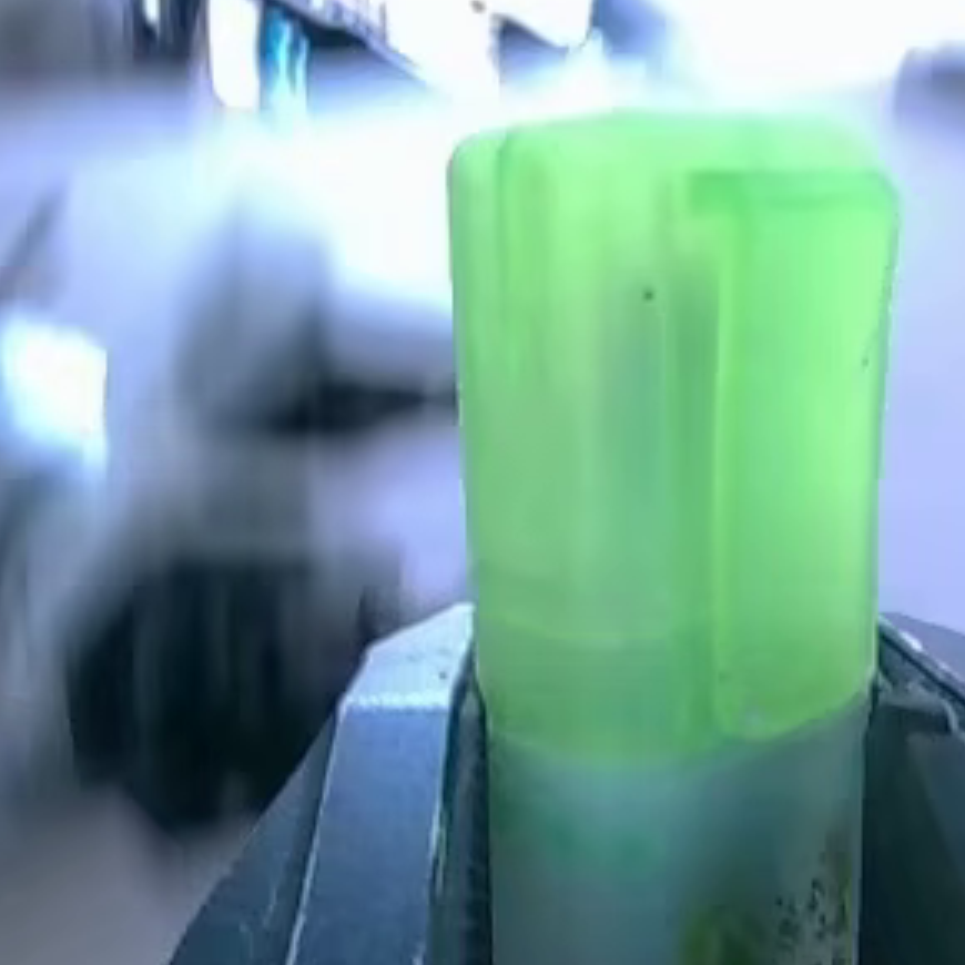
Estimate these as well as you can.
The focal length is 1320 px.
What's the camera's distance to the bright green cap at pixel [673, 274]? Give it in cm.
6.8

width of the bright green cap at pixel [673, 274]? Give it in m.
0.024

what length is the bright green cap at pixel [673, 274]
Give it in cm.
3.5

